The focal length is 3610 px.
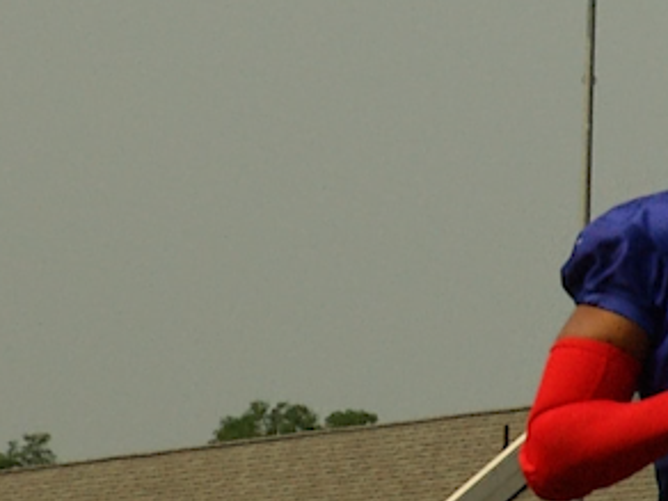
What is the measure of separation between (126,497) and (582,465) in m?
58.1

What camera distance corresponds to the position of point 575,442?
6232 mm

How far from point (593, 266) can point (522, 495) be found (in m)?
50.4

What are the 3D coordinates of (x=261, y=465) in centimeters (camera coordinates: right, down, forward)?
(-124, 371, 6247)

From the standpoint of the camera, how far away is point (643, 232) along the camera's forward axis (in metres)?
6.32

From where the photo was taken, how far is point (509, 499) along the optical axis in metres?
56.6

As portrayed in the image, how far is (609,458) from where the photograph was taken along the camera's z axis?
6.16 metres

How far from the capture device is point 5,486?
67592 millimetres

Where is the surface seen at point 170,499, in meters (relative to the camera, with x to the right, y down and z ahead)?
(-2.85, 4.34, 63.11)

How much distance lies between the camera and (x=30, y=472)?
6757cm

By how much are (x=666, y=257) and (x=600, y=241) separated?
0.12m

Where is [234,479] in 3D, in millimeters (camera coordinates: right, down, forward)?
(-1716, 3949, 62492)

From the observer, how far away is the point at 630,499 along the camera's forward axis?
53345 millimetres

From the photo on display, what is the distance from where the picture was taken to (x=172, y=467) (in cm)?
6434

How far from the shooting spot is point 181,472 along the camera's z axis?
64.0 metres
